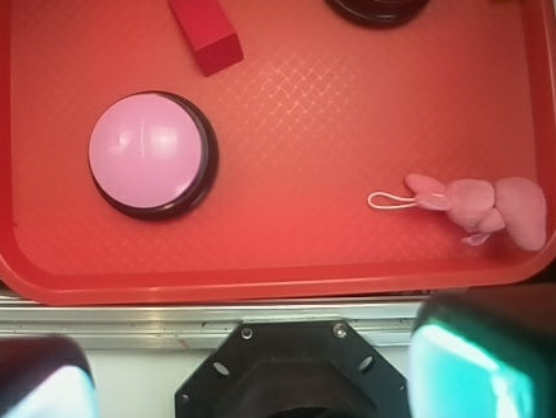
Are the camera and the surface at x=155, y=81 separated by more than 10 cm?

yes

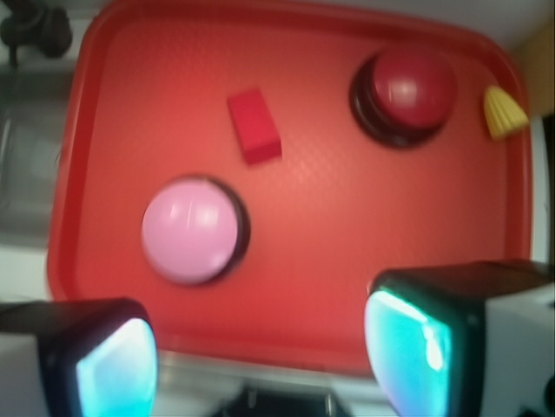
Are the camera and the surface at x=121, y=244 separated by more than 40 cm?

no

